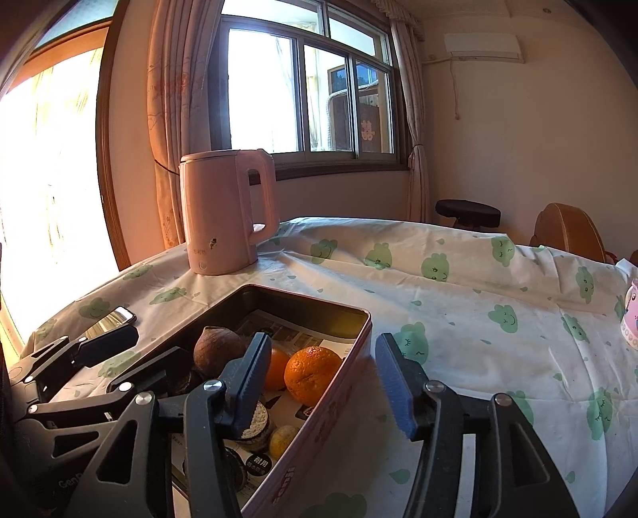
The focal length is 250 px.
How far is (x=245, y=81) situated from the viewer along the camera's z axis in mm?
985

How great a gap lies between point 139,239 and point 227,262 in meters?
0.763

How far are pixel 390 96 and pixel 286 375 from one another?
243.0 cm

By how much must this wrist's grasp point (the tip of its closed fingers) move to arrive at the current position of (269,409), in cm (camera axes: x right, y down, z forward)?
(-4.3, 7.1, 4.2)

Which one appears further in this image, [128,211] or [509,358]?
[128,211]

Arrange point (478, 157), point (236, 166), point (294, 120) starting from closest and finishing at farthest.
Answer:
point (236, 166)
point (294, 120)
point (478, 157)

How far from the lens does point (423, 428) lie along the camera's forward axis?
6.0 centimetres

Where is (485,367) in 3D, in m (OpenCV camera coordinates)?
(0.156, 0.089, 0.183)

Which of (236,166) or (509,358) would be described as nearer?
(509,358)

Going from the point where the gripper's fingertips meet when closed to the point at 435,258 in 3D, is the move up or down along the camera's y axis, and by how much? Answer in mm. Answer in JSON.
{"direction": "up", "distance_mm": 61}

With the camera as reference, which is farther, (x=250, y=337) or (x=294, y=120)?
(x=294, y=120)

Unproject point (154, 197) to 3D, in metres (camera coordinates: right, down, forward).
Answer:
(-0.700, -0.324, 0.814)

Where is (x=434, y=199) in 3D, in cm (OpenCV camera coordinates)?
(117.7, -79.1, 228.4)

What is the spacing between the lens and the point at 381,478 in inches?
4.47

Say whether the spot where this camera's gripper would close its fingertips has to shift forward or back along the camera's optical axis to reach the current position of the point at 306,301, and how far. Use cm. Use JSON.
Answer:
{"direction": "forward", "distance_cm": 11.3}

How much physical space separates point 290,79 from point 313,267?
1.450 metres

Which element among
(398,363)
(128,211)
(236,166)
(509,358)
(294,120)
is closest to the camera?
(398,363)

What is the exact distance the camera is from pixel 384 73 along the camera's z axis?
5.426ft

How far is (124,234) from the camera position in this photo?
30.83 inches

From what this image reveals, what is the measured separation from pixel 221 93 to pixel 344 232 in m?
1.052

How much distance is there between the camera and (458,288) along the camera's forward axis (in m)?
0.308

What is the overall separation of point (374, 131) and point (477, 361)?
2.157 metres

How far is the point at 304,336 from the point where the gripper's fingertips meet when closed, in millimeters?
127

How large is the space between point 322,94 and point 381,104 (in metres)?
0.770

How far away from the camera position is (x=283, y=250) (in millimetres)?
454

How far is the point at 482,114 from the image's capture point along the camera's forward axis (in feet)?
5.124

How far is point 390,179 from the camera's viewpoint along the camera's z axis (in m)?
1.950
